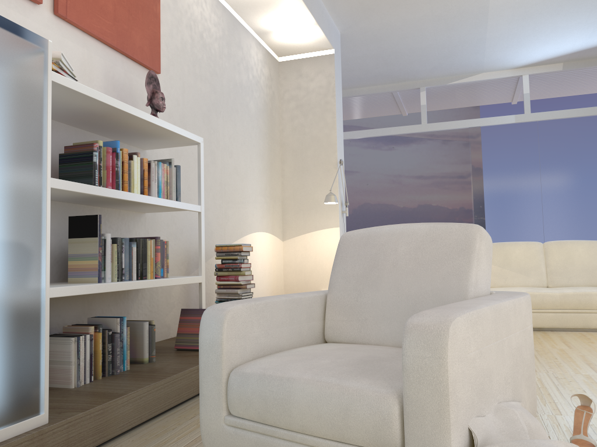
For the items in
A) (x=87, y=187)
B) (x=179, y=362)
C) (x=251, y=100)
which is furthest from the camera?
(x=251, y=100)

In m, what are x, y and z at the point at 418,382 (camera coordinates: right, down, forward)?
(0.30, 0.40, 1.30)

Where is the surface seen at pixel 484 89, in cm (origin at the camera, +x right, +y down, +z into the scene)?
(311, -225, 866)

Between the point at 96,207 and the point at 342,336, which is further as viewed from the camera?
the point at 96,207

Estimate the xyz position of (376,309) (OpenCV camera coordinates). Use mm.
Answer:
(302, 335, 2003)

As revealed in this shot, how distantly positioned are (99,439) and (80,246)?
97 cm

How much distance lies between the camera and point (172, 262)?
3902mm

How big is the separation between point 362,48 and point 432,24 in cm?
103

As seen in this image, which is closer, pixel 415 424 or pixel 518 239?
pixel 415 424

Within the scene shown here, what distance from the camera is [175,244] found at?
13.0 ft

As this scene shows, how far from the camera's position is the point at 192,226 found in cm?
422

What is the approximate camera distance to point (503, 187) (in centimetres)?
796

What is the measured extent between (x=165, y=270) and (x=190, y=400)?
31.0 inches

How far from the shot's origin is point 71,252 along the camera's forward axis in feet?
8.54

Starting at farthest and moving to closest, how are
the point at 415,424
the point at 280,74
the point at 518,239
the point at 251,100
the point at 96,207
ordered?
the point at 518,239, the point at 280,74, the point at 251,100, the point at 96,207, the point at 415,424

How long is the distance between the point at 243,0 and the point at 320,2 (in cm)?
108

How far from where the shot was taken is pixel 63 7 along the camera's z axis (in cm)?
288

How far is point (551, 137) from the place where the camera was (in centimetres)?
779

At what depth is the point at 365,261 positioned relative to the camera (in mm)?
2117

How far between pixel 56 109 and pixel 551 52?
23.0 feet

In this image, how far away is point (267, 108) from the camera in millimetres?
5980

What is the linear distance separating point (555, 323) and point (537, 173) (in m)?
3.69

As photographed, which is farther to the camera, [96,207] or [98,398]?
[96,207]
